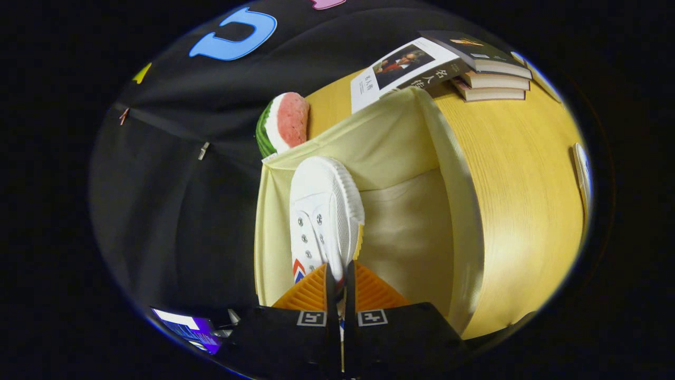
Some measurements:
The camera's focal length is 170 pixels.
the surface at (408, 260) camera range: 23.4 centimetres
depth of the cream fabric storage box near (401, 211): 25.8 centimetres
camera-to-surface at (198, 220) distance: 66.4 centimetres
